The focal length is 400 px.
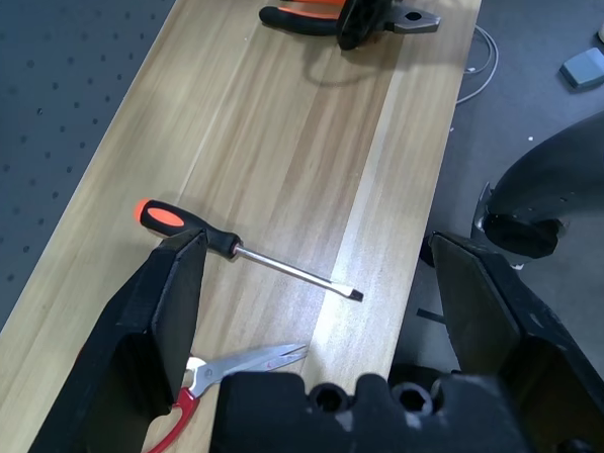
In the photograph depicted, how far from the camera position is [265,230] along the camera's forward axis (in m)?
0.297

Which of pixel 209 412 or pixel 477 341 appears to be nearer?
pixel 477 341

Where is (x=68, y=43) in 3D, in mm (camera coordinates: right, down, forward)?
(-179, -140, 298)

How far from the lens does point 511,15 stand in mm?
1032

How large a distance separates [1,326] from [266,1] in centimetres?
36.2

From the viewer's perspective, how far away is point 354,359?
0.839 ft

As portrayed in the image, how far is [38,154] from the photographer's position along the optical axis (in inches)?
11.72

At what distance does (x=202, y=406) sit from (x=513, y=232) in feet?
1.332

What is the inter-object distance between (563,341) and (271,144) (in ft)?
0.886

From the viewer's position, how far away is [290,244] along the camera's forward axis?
29.0cm

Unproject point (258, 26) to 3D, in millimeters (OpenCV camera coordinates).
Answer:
(-40, -185, 365)

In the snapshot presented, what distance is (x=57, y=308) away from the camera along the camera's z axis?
30.5 centimetres

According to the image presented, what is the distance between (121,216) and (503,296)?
0.999 ft

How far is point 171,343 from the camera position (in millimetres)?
91

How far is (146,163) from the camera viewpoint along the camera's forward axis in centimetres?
33.6

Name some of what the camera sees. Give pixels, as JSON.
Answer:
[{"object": "slim black-and-orange-handled screwdriver", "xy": [186, 223]}]

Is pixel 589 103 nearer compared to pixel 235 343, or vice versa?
pixel 235 343
